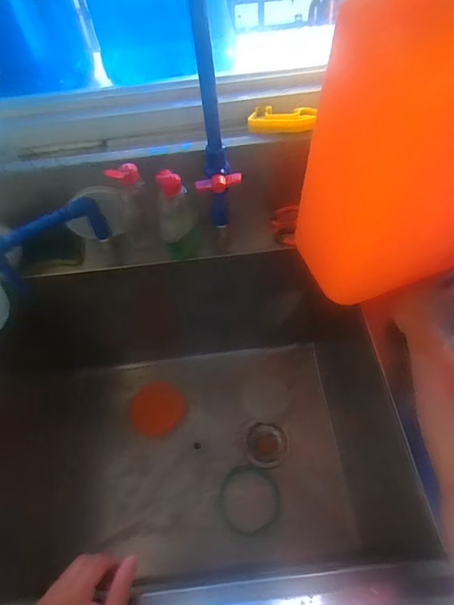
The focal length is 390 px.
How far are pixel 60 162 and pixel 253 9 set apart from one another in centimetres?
232.8

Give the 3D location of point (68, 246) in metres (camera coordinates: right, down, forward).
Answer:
(-0.276, -0.098, 0.685)

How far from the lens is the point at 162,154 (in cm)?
60.6

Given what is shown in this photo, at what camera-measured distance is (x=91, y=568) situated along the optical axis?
40.3cm

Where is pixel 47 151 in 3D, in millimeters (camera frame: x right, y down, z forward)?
(-310, -260, 677)

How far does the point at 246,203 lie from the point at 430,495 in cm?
55.1

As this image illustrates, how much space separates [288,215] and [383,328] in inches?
9.68

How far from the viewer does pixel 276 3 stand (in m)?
2.31

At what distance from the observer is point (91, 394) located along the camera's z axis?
988 mm

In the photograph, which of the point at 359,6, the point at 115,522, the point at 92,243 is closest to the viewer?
the point at 359,6

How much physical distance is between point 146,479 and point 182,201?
1.996 feet

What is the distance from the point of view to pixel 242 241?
776 mm

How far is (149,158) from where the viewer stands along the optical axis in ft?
1.99

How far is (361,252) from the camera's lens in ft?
1.83

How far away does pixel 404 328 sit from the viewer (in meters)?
0.57

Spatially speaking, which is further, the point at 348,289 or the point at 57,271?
the point at 57,271

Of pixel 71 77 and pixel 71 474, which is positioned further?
pixel 71 474

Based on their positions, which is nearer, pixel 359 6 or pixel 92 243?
pixel 359 6

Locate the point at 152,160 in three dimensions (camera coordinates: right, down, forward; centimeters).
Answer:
(-11.5, -21.9, 60.7)

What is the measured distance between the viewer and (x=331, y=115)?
43.5 centimetres

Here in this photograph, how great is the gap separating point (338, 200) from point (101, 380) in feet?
2.49

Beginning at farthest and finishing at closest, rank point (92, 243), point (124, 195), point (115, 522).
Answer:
1. point (115, 522)
2. point (92, 243)
3. point (124, 195)

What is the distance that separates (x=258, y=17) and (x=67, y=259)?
238.4cm
